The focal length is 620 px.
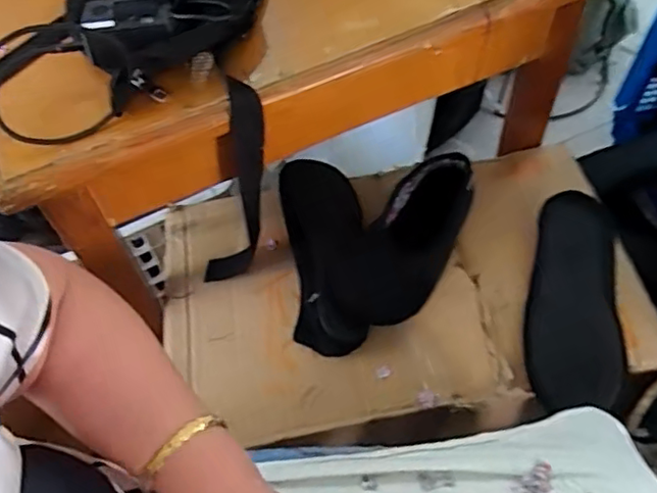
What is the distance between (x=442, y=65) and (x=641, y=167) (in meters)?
0.485

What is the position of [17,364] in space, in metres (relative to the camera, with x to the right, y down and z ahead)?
(-0.171, 0.064, 0.351)

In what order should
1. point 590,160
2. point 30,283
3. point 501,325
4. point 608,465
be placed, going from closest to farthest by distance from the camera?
point 30,283 → point 608,465 → point 501,325 → point 590,160

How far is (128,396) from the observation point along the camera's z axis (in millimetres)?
389

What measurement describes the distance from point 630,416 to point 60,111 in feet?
2.123

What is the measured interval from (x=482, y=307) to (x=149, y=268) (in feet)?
1.614

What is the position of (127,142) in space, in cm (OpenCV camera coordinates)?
(-16.8, -8.8, 51.0)

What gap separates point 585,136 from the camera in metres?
1.214

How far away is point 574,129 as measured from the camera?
1.220 metres

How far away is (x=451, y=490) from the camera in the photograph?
0.488 meters

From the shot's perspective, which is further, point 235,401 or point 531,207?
point 531,207

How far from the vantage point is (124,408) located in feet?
1.271

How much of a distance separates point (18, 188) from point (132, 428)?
0.751 ft

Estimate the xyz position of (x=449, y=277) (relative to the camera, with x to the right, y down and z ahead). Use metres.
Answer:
(0.138, 0.032, 0.723)

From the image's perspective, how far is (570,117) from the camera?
1228 millimetres

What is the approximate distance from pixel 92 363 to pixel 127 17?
29.2 cm

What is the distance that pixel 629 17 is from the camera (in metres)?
1.230

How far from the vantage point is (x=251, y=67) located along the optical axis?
54.5 centimetres

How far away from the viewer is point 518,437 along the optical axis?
0.556 m

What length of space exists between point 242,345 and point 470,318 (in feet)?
0.845

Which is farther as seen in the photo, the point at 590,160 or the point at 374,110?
the point at 590,160

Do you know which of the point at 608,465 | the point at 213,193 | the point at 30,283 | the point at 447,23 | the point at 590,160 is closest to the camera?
the point at 30,283
